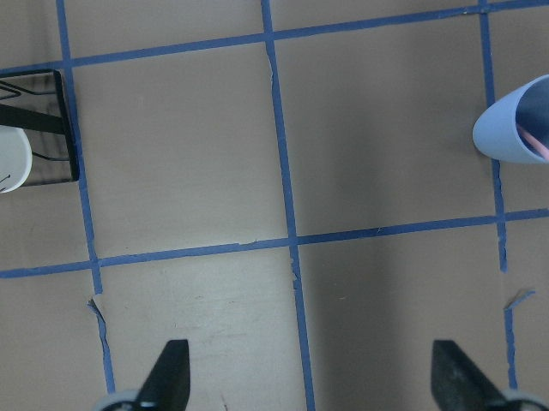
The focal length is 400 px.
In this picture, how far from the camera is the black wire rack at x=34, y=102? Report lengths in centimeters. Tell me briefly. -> 47cm, roughly.
